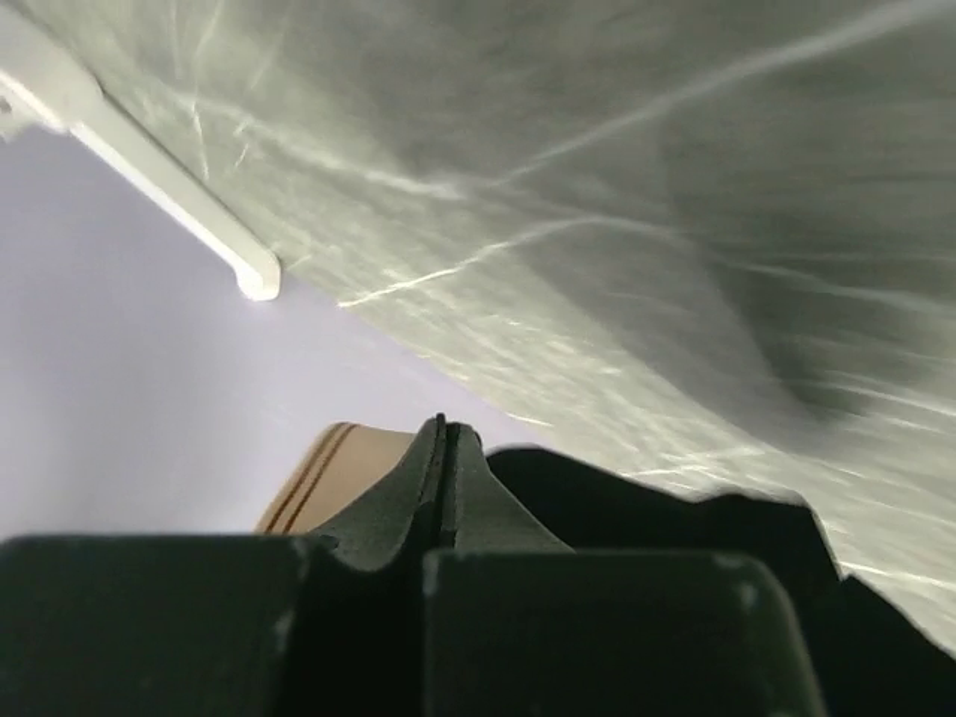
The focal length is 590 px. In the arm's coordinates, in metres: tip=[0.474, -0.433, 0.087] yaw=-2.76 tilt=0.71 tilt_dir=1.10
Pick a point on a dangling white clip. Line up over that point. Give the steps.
Dangling white clip: pixel (48, 90)
Spot straight below the gripper: (582, 237)
Offset right in the image: about -0.246 m
Offset up in the image: about -0.073 m (measured in the arm's xy plane; from this camera angle, the point appears above the landing spot)
Image right, in the arm's axes = (cos(yaw), sin(yaw)) = (cos(-2.76), sin(-2.76)) = (-0.928, -0.372)
Image up, in the arm's axes = (-sin(yaw), cos(yaw)) = (0.372, -0.928)
Move = offset right * image right + offset up * image up = -0.246 * (-0.928, -0.372) + (-0.073) * (0.372, -0.928) = (0.201, 0.159) m
Target = tip + move = (0.474, -0.433) + (0.201, 0.159) = (0.675, -0.274) m
Distance to move = sqrt(0.201^2 + 0.159^2) = 0.256 m
Already lined up (within 0.02 m)? 0.256 >= 0.02, so no
